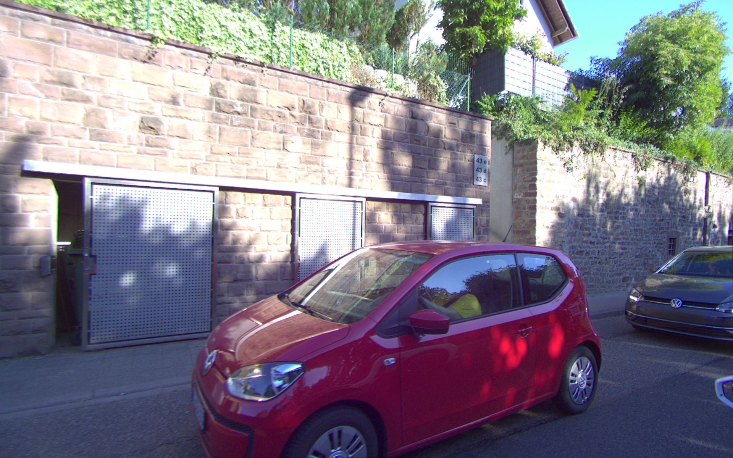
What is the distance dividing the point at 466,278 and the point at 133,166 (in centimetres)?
425

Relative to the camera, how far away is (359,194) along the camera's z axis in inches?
251

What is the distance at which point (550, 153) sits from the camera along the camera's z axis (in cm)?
912

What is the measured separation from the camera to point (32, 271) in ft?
14.1

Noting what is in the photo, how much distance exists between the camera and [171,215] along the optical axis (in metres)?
4.96

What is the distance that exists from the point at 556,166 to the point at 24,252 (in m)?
9.92

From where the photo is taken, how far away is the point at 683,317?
17.5ft

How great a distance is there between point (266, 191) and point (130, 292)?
220 cm

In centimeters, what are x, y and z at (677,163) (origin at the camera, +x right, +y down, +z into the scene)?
(989, -209, 1206)

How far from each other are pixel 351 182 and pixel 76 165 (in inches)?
147

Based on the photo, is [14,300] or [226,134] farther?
[226,134]

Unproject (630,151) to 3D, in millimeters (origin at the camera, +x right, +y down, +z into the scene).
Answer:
(7303, -2155, 10499)

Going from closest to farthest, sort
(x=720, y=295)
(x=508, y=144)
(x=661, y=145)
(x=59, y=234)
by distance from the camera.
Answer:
(x=720, y=295), (x=59, y=234), (x=508, y=144), (x=661, y=145)

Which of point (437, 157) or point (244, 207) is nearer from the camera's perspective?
point (244, 207)

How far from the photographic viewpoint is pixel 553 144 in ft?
29.9

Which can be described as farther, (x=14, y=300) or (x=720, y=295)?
(x=720, y=295)

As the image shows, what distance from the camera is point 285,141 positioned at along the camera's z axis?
19.0ft

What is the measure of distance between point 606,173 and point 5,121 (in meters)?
11.9

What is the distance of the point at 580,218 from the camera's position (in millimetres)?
9606

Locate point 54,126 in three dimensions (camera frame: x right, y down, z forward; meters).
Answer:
(-3.72, -1.20, 4.44)

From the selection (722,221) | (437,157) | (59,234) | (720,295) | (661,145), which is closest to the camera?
(720,295)

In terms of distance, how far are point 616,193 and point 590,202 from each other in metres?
1.27

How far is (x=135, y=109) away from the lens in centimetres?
482
